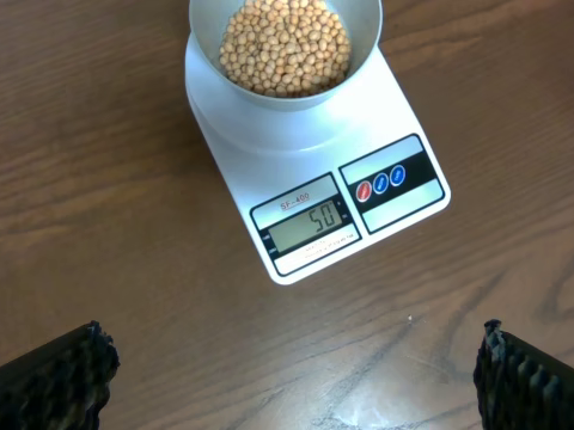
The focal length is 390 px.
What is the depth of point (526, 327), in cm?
29.9
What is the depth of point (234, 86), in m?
0.230
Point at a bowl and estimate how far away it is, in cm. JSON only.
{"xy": [212, 31], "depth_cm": 25.6}
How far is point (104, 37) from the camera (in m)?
0.319
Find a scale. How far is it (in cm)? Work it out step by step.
Location: (331, 171)
Edges: (220, 169), (397, 86)
Size in the image = √((397 − 220)² + (169 − 86)²) = 195 px
Actual size ≈ 15.0 cm
Depth = focal length × actual size / size in the image = 390 × 15.0 / 195 = 30.0 cm
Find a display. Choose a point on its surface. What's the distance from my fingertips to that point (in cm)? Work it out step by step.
Where the fingertips would meet: at (294, 353), depth ≈ 9.5 cm
Display: at (317, 221), depth ≈ 28.6 cm
Forward = object depth − fingertip depth = 28.6 − 9.5 = 19.1 cm
Right of the fingertips ≈ 1.5 cm
Down from the fingertips ≈ -3.0 cm
Distance = √(forward² + right² + down²) = √(19.1² + 1.5² + (-3.0)²) = 19.4 cm
